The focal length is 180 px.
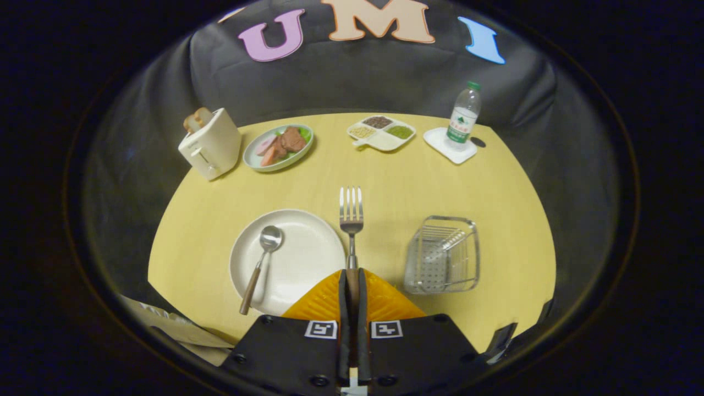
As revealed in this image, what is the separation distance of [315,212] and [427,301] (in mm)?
281

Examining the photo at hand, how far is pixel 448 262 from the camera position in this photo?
0.27 m

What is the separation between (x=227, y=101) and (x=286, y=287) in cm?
92.5

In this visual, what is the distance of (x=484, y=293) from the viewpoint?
229 millimetres

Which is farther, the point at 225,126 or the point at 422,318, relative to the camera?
the point at 225,126

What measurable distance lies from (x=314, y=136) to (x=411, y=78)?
1.427 ft

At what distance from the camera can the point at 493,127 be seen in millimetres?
538

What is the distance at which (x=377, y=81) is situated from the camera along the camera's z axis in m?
0.51

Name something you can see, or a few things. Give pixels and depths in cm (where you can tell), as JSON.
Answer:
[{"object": "fork", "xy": [351, 220], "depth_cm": 15.6}, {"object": "spoon", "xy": [262, 262], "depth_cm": 28.1}, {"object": "tabletop", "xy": [396, 187], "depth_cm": 37.7}, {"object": "wire cutlery holder", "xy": [443, 254]}]

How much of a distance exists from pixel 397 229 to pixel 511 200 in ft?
1.07

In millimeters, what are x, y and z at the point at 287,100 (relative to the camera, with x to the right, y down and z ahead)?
(-291, -507, 603)

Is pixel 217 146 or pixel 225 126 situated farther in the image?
pixel 225 126

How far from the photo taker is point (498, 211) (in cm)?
32.1

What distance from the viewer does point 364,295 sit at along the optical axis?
9.6 centimetres

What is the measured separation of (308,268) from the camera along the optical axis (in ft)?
0.90

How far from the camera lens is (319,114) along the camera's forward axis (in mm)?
612

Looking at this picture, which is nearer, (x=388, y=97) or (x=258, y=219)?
(x=258, y=219)

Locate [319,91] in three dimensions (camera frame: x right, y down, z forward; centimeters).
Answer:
(-14.2, -51.3, 56.5)
